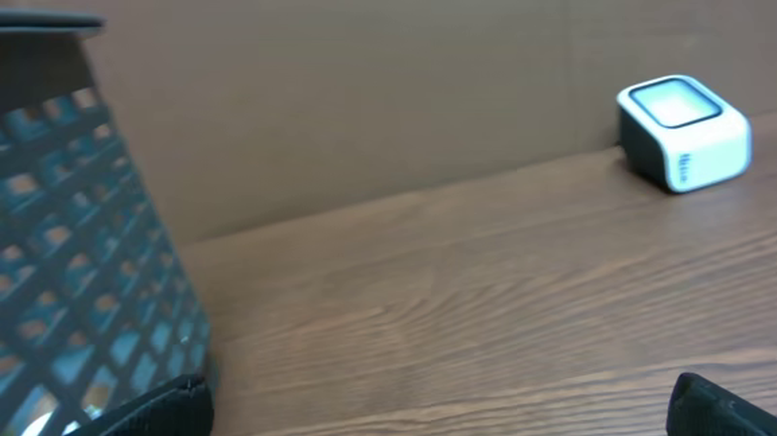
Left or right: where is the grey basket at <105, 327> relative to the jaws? left
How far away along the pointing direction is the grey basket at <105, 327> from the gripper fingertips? 11.4cm
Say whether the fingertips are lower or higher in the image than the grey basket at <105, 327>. lower
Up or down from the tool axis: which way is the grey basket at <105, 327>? down
